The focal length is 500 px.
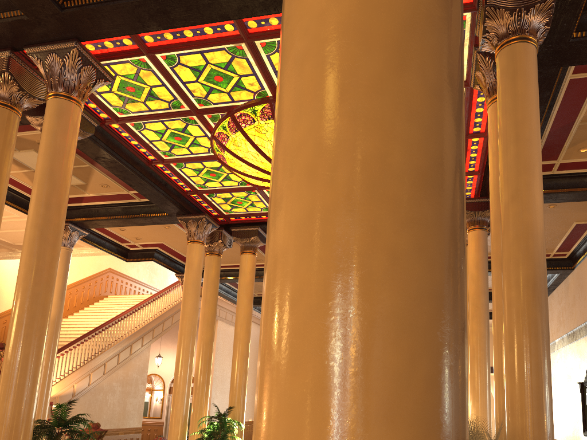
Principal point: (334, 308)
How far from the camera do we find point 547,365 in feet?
12.7

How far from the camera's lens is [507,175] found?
13.9ft

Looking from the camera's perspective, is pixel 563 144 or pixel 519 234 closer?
pixel 519 234

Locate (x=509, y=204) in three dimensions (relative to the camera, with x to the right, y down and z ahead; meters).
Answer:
(1.47, -0.88, 4.18)

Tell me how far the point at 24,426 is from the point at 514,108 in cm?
537

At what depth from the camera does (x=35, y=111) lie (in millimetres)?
6349

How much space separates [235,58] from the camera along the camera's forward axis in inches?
235

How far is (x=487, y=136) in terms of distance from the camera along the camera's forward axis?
24.3 feet

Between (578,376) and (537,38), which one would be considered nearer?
(537,38)

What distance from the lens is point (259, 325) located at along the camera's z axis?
87.0 feet

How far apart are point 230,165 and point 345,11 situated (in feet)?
25.2

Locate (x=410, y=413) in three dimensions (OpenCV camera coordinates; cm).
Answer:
(11, 14, 68)

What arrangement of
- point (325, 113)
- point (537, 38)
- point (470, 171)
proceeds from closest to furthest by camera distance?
point (325, 113)
point (537, 38)
point (470, 171)

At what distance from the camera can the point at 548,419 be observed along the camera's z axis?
3791 mm

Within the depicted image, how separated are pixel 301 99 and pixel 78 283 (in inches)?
790

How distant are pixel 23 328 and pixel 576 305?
1253 centimetres

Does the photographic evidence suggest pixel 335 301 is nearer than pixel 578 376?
Yes

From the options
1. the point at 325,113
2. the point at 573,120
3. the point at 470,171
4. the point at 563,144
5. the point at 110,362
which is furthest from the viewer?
the point at 110,362

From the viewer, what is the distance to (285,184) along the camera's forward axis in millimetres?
802

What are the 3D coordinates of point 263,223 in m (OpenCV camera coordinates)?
(-1.57, -1.91, 11.21)

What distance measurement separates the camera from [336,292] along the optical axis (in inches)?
27.9

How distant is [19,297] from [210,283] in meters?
5.89

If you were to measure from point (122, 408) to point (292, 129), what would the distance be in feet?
52.1
